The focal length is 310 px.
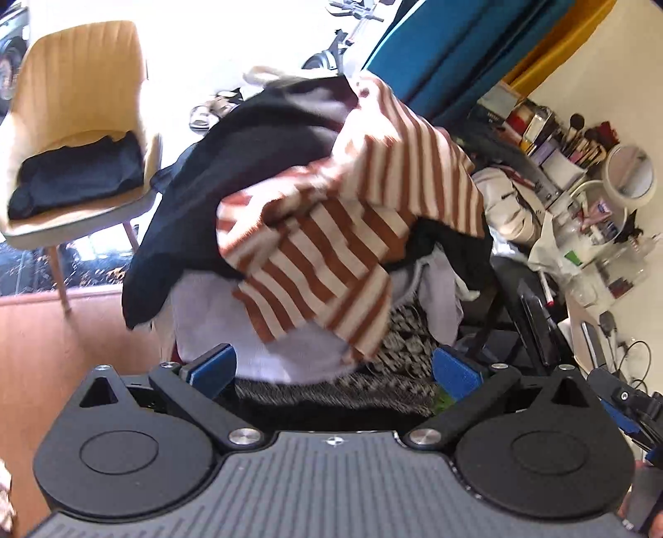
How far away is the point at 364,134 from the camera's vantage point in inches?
12.27

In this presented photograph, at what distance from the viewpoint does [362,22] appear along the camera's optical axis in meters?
1.313

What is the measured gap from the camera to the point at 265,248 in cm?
34.5

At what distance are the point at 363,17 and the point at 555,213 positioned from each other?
143.1 cm

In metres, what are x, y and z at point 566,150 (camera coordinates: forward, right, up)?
(0.681, 0.704, 0.370)

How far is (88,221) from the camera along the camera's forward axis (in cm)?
57.8

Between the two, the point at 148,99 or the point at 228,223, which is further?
the point at 148,99

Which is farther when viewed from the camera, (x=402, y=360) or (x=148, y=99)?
(x=148, y=99)

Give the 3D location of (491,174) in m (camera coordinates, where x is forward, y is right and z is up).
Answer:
(0.682, 0.400, 0.250)

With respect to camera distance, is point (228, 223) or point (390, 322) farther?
point (390, 322)

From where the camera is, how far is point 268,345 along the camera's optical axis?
1.300 ft

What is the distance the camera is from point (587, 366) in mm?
482

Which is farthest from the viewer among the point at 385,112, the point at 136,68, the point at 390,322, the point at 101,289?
the point at 101,289

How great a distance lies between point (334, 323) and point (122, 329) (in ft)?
2.864

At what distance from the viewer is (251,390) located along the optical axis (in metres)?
0.406

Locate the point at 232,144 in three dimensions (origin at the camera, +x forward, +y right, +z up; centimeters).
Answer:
(38.1, -14.0, 17.7)

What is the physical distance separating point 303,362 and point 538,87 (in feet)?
3.471

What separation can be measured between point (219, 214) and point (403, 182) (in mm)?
223

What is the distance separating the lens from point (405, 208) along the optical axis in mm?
345

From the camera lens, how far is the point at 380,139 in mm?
322

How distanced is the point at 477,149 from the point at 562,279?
0.415 meters

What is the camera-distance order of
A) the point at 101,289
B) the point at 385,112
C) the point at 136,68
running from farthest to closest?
1. the point at 101,289
2. the point at 136,68
3. the point at 385,112

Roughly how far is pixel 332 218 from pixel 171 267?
0.776 feet
